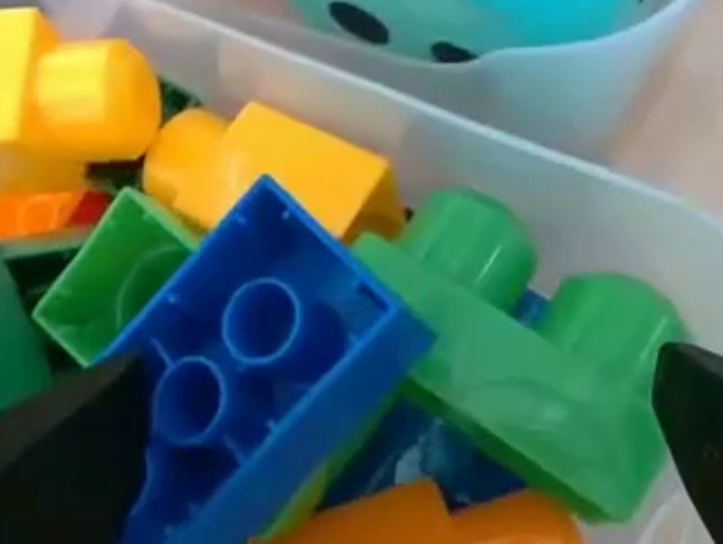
In a left-right flipped copy of this picture, which side would the green brick located at x=138, y=246 be on relative to the long blue plastic brick located at x=277, y=340, left or right?
(A) left
(B) right
-> (B) right
Suppose the picture is spun 180°: on which side of the green brick located at x=138, y=246 does the long blue plastic brick located at x=277, y=340 land, left or right?
(A) left
(B) right
-> (A) left
